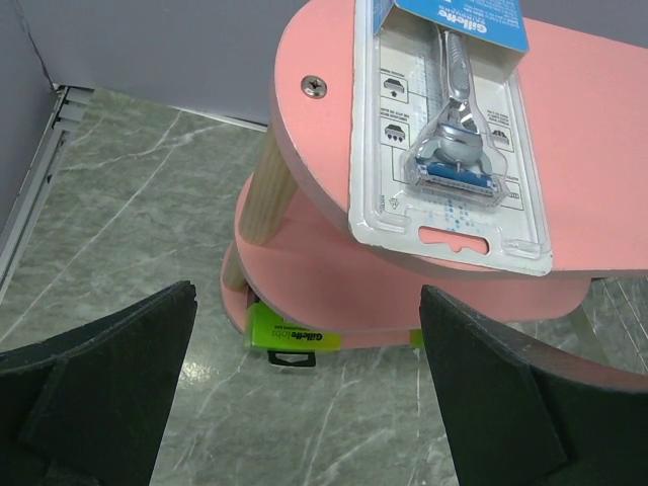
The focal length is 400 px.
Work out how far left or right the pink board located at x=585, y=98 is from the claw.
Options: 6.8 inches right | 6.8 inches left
6.8 inches right
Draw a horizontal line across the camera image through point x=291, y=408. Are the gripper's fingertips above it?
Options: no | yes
yes
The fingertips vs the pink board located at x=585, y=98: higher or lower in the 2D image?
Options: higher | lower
lower
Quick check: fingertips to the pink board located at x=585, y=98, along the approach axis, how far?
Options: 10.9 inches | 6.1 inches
6.1 inches
